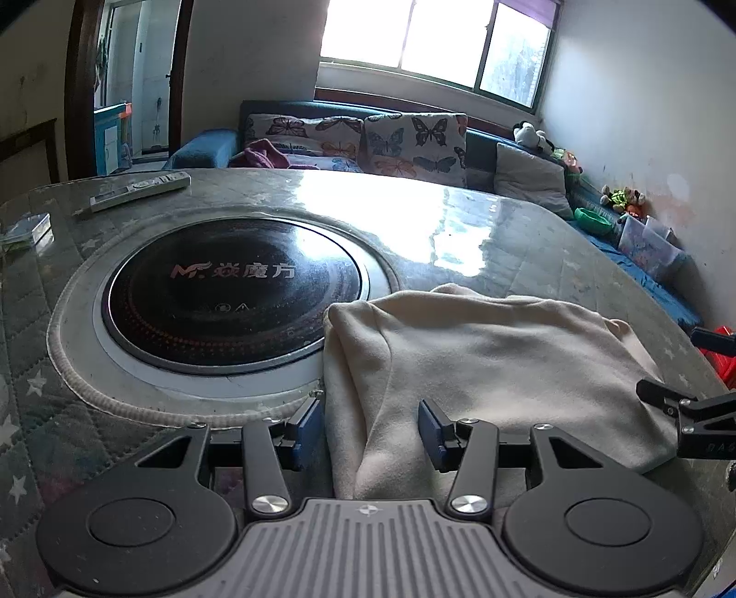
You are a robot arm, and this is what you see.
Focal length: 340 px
### The spot at (638, 195) vs the spot at (476, 76), which is nearer the lens?
The spot at (638, 195)

### Work out how much farther the spot at (514, 82) lies from the camera than the spot at (303, 69) does. Measure in m.
Approx. 0.8 m

### Is the distance from the camera to the spot at (304, 90) smaller than the distance from the camera to the spot at (525, 153)?
Yes

### How far from the spot at (638, 195) is the spot at (435, 48), in m?
Approx. 1.9 m

